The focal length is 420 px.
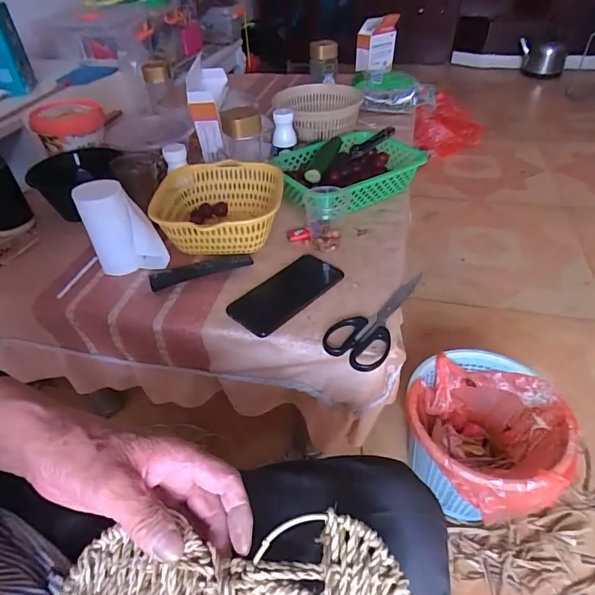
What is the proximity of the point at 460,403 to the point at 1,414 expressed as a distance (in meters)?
0.744

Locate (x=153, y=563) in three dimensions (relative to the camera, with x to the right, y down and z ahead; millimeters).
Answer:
(-95, 175, 277)

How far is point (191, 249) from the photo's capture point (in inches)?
24.64

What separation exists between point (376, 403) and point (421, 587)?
0.267 meters

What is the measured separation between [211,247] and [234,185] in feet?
0.540

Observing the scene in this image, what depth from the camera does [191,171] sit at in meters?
0.713

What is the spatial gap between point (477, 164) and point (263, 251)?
138.3 centimetres

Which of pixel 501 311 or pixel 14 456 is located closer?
pixel 14 456

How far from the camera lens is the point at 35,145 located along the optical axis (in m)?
0.864

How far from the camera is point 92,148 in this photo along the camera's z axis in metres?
0.800

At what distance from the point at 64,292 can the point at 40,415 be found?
1.173 feet

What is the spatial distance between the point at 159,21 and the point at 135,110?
0.465 meters

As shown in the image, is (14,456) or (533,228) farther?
(533,228)

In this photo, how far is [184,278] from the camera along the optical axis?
0.594 m

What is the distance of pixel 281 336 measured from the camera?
1.705 feet

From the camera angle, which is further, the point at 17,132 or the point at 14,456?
the point at 17,132

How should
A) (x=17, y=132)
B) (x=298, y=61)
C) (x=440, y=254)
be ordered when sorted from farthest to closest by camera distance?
(x=298, y=61)
(x=440, y=254)
(x=17, y=132)

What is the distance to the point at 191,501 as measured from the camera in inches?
11.97

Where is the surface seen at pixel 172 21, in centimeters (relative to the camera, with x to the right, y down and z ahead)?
(-44.5, -98.2, 147.4)

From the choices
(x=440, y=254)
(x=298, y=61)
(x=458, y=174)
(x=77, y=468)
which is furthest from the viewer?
(x=298, y=61)

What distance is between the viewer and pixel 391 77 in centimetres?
108.8

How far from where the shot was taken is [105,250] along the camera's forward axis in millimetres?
607

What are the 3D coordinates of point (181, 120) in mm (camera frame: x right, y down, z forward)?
(-235, -361, 843)
